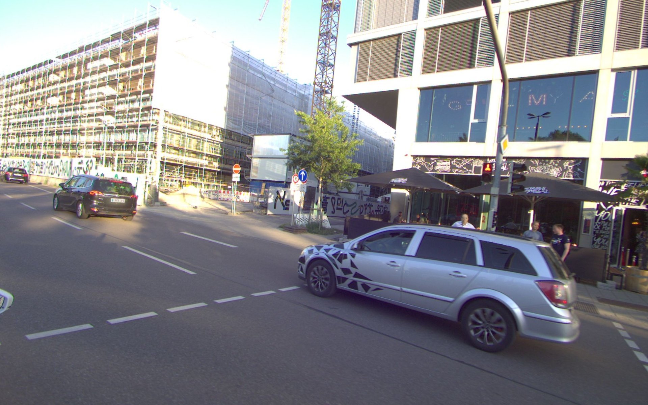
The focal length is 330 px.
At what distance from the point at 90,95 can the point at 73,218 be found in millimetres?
52382

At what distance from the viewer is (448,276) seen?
455 centimetres

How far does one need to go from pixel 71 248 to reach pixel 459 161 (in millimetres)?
16747

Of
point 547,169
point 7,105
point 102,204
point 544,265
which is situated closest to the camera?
point 544,265

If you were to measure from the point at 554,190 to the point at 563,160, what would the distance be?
5202mm

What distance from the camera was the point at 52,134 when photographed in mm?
59191

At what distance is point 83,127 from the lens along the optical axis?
5356 centimetres

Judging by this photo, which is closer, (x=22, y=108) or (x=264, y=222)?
(x=264, y=222)

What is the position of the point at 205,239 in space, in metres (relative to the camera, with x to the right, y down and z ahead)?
(-4.09, 0.92, 11.30)

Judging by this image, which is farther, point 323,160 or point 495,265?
point 323,160

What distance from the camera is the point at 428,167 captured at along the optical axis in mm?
18567

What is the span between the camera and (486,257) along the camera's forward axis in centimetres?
438

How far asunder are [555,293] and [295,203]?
24308mm

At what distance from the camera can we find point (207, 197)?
1326 inches

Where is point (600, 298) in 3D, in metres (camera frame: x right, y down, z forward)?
(3.20, 0.97, 3.87)

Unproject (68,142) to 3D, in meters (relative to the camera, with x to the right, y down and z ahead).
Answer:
(-40.27, -10.45, 52.22)

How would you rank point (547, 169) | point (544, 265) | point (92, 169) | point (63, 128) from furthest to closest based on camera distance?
point (63, 128), point (92, 169), point (547, 169), point (544, 265)

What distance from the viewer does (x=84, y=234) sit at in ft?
30.2

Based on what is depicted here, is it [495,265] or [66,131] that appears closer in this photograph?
[495,265]

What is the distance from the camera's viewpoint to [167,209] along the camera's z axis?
2246 centimetres

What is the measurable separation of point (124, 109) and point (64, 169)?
1458 centimetres

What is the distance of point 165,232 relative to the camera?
38.8 ft

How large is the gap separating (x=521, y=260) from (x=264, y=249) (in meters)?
7.90
